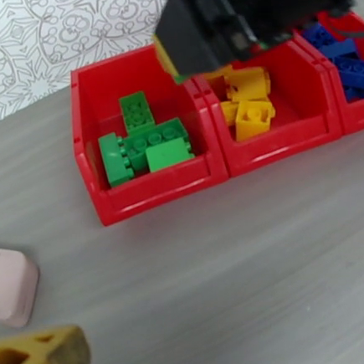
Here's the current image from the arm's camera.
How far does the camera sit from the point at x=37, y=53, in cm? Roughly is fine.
roughly 47 cm
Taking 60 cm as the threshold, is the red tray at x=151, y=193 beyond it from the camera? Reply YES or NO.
NO
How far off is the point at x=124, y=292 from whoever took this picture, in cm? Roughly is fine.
roughly 28 cm
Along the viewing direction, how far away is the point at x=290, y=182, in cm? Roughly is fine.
roughly 32 cm
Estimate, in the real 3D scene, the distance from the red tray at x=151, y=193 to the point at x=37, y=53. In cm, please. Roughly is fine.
roughly 33 cm
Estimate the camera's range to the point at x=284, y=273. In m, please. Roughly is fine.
roughly 0.27 m
